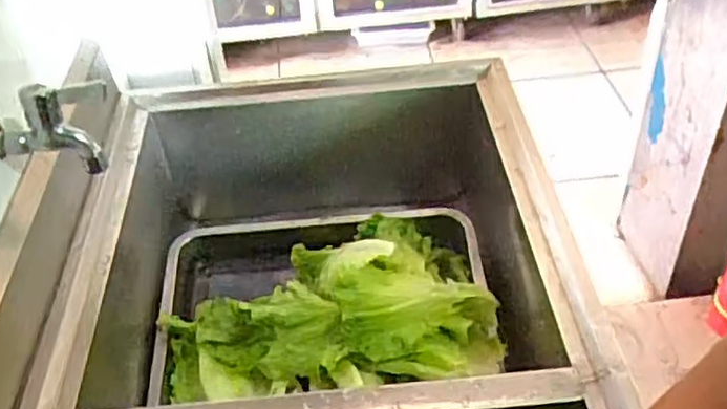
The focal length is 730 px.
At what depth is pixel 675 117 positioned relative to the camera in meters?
1.755

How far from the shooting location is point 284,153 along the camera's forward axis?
101.0 centimetres

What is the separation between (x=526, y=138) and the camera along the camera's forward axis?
0.877 meters

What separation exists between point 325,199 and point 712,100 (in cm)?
97.0

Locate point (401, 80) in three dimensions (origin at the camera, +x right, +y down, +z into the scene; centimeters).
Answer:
(4.9, -16.3, 97.0)

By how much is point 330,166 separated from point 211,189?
6.72 inches

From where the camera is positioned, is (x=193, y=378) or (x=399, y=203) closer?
(x=193, y=378)

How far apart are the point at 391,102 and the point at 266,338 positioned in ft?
1.203

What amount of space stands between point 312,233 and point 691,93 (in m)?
1.090

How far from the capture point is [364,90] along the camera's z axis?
3.186 feet

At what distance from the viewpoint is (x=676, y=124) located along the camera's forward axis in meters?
1.750

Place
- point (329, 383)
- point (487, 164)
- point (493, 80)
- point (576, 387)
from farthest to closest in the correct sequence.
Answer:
point (487, 164)
point (493, 80)
point (329, 383)
point (576, 387)

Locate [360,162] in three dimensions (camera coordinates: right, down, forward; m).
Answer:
(-0.005, -0.059, 1.032)

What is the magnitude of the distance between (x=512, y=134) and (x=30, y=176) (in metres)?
0.524

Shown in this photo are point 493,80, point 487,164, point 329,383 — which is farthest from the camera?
point 487,164

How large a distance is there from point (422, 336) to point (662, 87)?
1.303 metres

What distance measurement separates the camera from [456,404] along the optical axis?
1.904ft

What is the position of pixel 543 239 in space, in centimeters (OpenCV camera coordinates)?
(18.4, 3.7, 74.9)

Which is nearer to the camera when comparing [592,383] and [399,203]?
[592,383]

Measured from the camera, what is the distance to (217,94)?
0.946 m

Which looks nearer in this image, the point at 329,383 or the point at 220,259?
the point at 329,383

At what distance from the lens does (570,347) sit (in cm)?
63.7

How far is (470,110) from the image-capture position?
99.2cm
